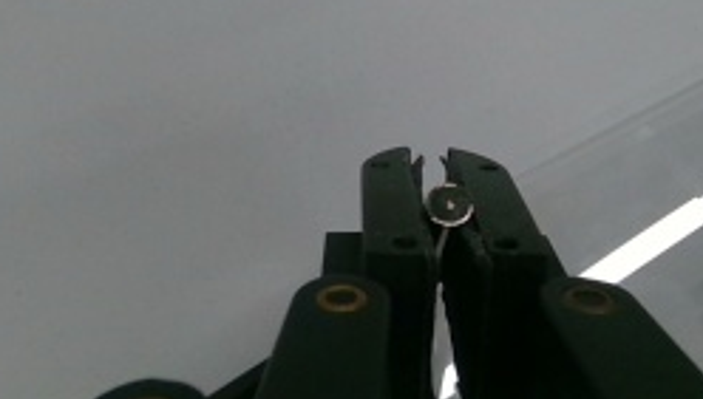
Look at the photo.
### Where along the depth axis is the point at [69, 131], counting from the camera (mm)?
about 147 millimetres

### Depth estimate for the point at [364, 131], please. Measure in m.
about 0.153 metres

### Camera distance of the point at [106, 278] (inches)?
about 5.5 inches

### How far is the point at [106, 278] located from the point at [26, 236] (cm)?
about 2.1 centimetres

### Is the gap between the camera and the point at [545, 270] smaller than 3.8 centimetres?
no

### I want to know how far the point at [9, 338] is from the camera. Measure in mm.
about 134 millimetres

